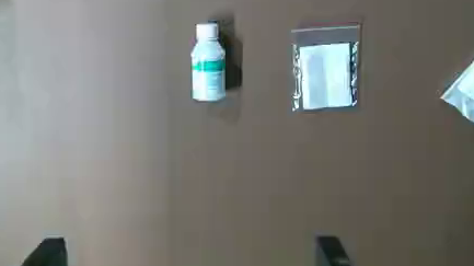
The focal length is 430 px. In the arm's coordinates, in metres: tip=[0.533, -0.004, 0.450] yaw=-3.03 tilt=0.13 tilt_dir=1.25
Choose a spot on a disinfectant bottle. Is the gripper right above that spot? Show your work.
Disinfectant bottle: at (208, 54)
Spot straight below the gripper: (231, 55)
Gap right in the image ≈ -0.027 m
Gap up in the image ≈ 0.008 m
Image right, in the arm's axes = (cos(yaw), sin(yaw)) = (cos(-3.03), sin(-3.03)) = (-0.994, -0.111)
Image up, in the arm's axes = (-sin(yaw), cos(yaw)) = (0.111, -0.994)
Move = gap right × image right + gap up × image up = -0.027 × (-0.994, -0.111) + 0.008 × (0.111, -0.994) = (0.028, -0.005) m
Goal = tip + move = (0.533, -0.004) + (0.028, -0.005) = (0.561, -0.009) m
Length of the move = √(0.028² + (-0.005)²) = 0.028 m
Lined up (within 0.02 m)? 0.028 ≥ 0.02, so no
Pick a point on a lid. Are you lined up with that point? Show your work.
Lid: at (208, 30)
Spot straight below the gripper: (231, 55)
Gap right in the image ≈ -0.028 m
Gap up in the image ≈ 0.038 m
Image right, in the arm's axes = (cos(yaw), sin(yaw)) = (cos(-3.03), sin(-3.03)) = (-0.994, -0.111)
Image up, in the arm's axes = (-sin(yaw), cos(yaw)) = (0.111, -0.994)
Move = gap right × image right + gap up × image up = -0.028 × (-0.994, -0.111) + 0.038 × (0.111, -0.994) = (0.032, -0.035) m
Goal = tip + move = (0.533, -0.004) + (0.032, -0.035) = (0.565, -0.039) m
Length of the move = √(0.032² + (-0.035)²) = 0.047 m
Lined up (within 0.02 m)? 0.047 ≥ 0.02, so no
